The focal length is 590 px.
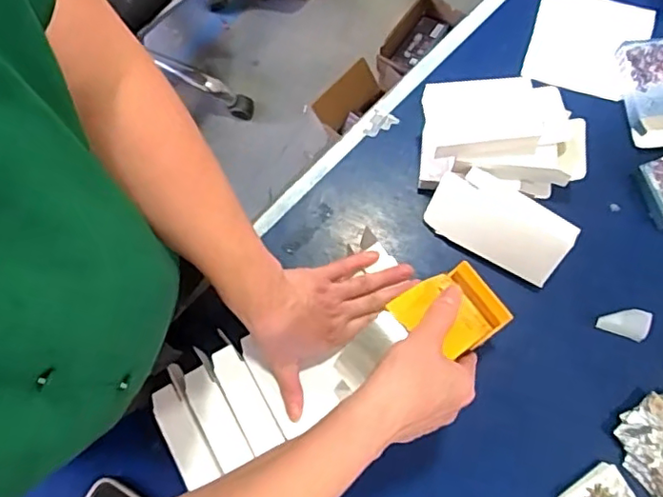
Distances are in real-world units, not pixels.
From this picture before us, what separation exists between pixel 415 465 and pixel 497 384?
0.123 m

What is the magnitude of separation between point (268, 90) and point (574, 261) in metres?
1.140

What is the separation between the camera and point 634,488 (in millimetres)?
589

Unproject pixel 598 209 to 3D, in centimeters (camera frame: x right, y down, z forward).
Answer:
(30.9, -4.5, 66.3)

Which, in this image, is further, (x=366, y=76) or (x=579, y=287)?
(x=366, y=76)

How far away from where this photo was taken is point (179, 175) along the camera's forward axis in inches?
15.50

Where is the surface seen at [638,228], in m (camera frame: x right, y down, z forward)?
(0.354, -0.023, 0.659)

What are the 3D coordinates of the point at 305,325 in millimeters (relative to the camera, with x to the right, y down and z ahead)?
(-22, 66, 509)

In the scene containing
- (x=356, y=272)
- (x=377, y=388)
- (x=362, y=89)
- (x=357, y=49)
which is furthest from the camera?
(x=357, y=49)

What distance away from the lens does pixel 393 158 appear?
69.6 centimetres

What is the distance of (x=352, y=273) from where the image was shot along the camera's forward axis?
571 millimetres

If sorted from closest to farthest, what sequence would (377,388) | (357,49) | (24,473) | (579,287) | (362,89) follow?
(24,473) < (377,388) < (579,287) < (362,89) < (357,49)

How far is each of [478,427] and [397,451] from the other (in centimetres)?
9.0

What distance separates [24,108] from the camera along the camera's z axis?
240mm

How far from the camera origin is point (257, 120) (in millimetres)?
1602

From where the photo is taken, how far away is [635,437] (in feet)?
1.969

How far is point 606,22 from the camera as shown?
72.2 cm

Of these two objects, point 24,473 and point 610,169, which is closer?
point 24,473

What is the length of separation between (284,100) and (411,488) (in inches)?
47.51

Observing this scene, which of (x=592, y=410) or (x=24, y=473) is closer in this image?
(x=24, y=473)

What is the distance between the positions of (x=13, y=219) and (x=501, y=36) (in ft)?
2.161

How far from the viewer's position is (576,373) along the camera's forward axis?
62.8cm

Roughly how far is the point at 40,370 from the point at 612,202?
61.6 cm
